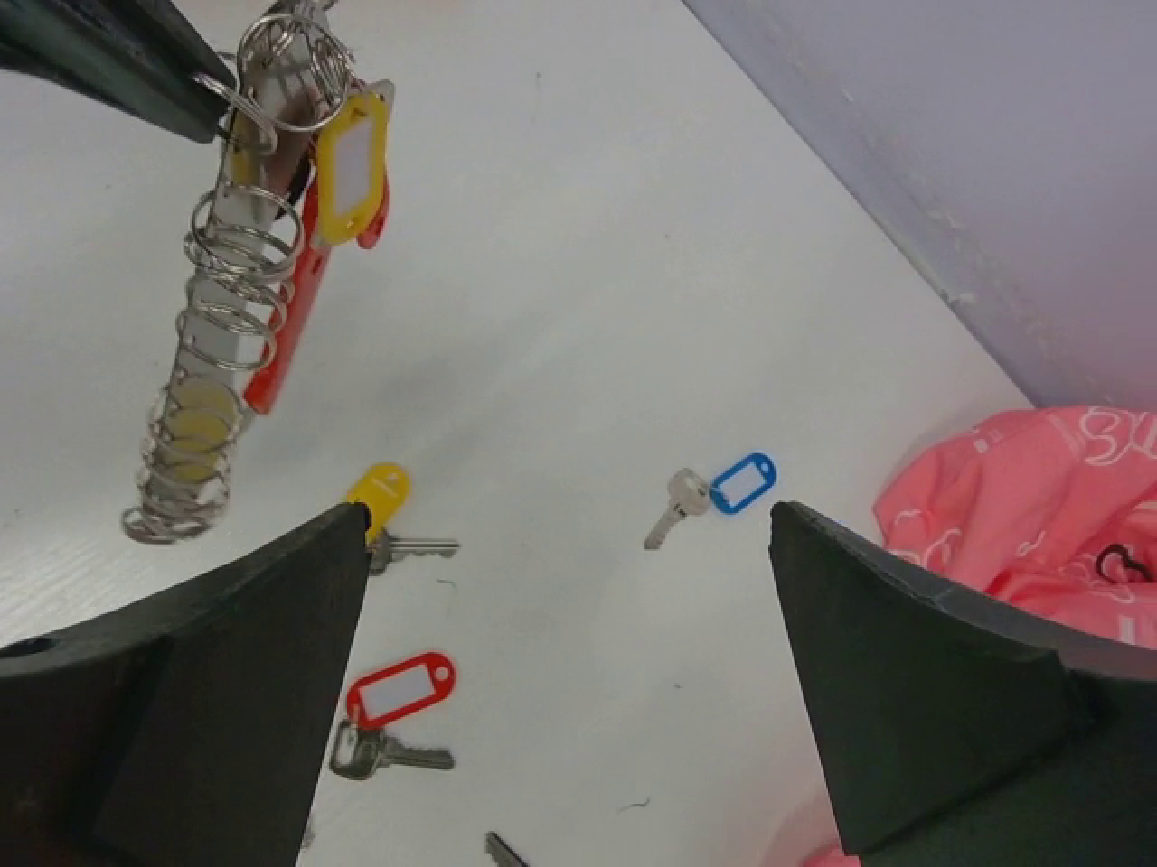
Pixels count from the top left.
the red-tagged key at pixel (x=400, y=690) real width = 2.2 centimetres
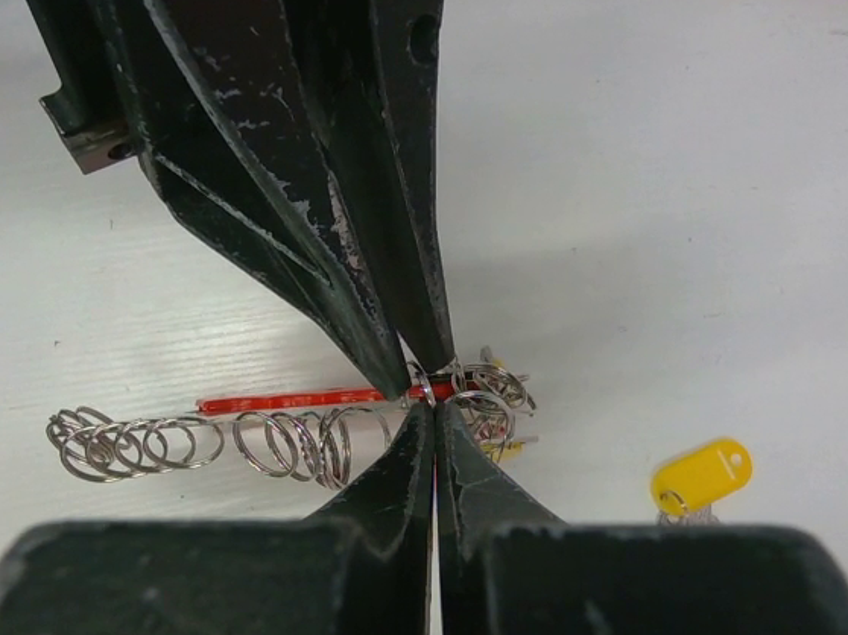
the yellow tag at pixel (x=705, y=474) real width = 2.2 centimetres
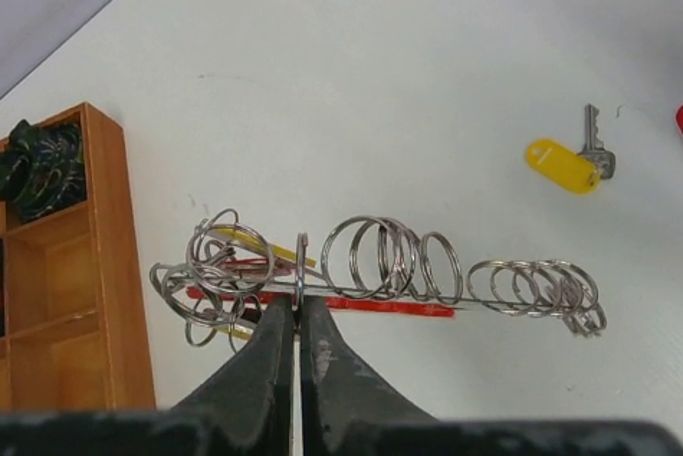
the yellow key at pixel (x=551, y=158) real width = 2.3 centimetres
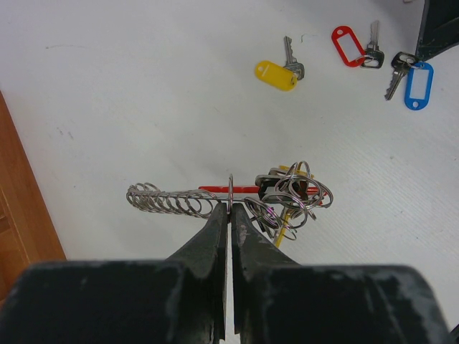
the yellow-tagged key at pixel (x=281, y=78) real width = 2.2 centimetres
